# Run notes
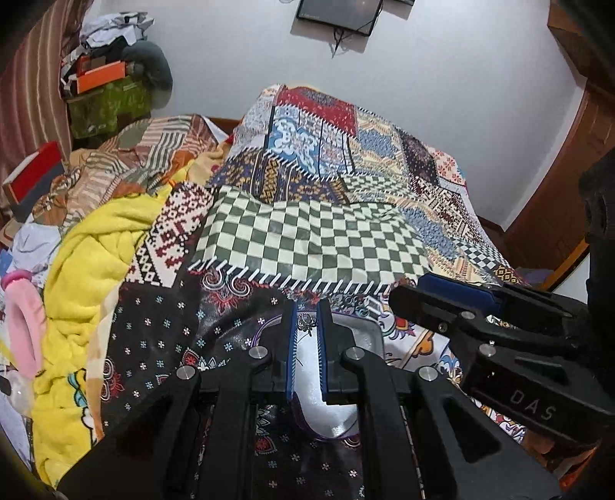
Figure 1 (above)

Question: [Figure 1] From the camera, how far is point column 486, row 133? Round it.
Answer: Around 119 cm.

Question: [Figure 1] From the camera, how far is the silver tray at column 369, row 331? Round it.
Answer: Around 17 cm.

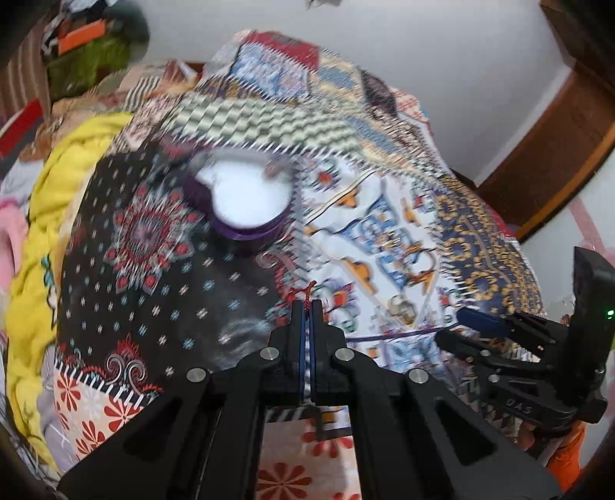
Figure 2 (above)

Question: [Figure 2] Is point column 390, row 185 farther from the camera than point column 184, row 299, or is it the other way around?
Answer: Point column 390, row 185.

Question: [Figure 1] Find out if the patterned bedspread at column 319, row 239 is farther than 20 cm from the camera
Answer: Yes.

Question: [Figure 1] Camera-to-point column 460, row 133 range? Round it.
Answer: Around 125 cm.

